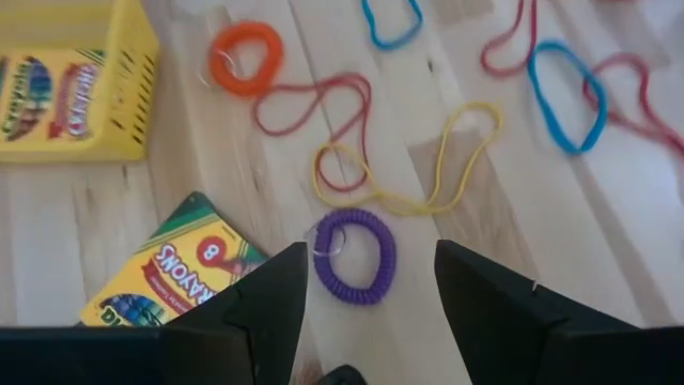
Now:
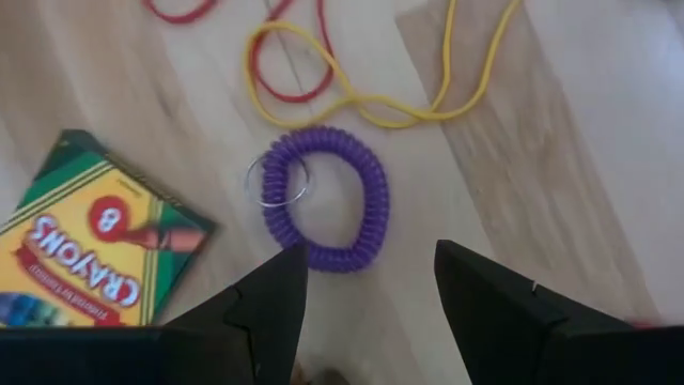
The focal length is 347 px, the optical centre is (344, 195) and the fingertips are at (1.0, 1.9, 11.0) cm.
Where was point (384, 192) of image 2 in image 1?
[393, 255]
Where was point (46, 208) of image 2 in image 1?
[171, 239]
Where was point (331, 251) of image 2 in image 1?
[355, 290]
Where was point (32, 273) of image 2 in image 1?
[151, 282]
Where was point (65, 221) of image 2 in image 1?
[181, 250]
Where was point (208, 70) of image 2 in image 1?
[288, 165]
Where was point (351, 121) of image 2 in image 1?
[376, 207]
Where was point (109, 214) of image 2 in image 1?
[212, 248]
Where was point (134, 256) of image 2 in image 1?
[223, 278]
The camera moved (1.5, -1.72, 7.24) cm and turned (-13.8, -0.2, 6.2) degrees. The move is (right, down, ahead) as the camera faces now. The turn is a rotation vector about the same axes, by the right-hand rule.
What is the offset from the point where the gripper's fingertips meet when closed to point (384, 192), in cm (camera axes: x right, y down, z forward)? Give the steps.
Match in image 1: (393, 255)
Lens distortion: small
Corrected for the turn = (393, 255) rotated by (13.8, 0.2, -6.2) degrees = (395, 165)
Disparity in y = 165 - 192 = -27 px
Pixels from centre = 165 - 195 = -30 px
Depth = (focal length * move down - pixels from centre * move ahead) / disparity = (347 * (-1.72) - (-30) * 7.24) / (-27) = (-596.84 - (-217.2)) / (-27) = -379.64 / (-27) = 14.1 cm
Right of the camera = (x - centre x) * depth / focal length = (384 - 344) * 14.1 / 347 = 1.6 cm
Down from the camera = (y - centre y) * depth / focal length = (192 - 195) * 14.1 / 347 = -0.1 cm
Offset = (right, down, depth) - fingertips = (1.6, -0.1, 14.1) - (1.0, 1.9, 11.0) = (0.6, -2.0, 3.1) cm
Is that point where the fingertips would close? no
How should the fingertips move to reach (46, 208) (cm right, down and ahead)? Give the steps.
Match in image 1: (171, 239)
Lens distortion: small
Corrected for the turn = (171, 239) rotated by (13.8, 0.2, -6.2) degrees = (175, 173)
Disparity in x = 175 - 46 = 129 px
Pixels from centre = 175 - 344 = -169 px
Depth = (focal length * move right - pixels from centre * move ahead) / disparity = (347 * 1.5 - (-169) * 7.24) / 129 = (520.5 - (-1223.56)) / 129 = 1744.06 / 129 = 13.5 cm
Right of the camera = (x - centre x) * depth / focal length = (46 - 344) * 13.5 / 347 = -11.6 cm
Down from the camera = (y - centre y) * depth / focal length = (208 - 195) * 13.5 / 347 = 0.5 cm
Offset = (right, down, depth) - fingertips = (-11.6, 0.5, 13.5) - (1.0, 1.9, 11.0) = (-12.6, -1.4, 2.5) cm
Is that point where the fingertips would close? no
